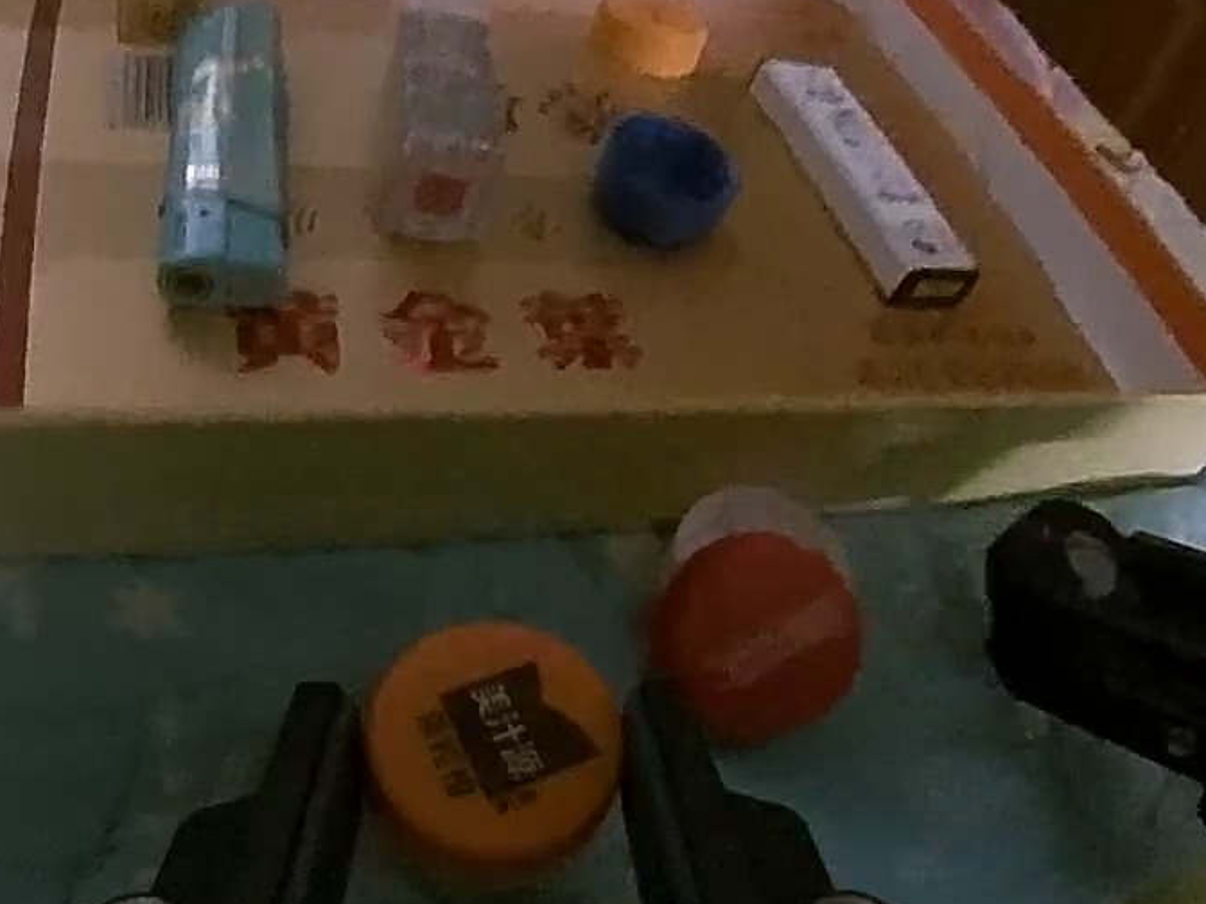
Question: In the camera view, does sliding the teal tube away from the blue cap near (663, 182) mean moving it right or left?
Answer: Left.

Question: If this photo were flipped upside down, would the teal tube appear below the red cap near (761, 639)?
Answer: Yes.

Question: If the robot visits the small orange cap near (648, 33) first and then the teal tube, which way does it travel between them, left or right?
Answer: Left.

Question: For someone looking through this camera's viewfinder, is the white box near (869, 182) on their left or right?
Answer: Right.

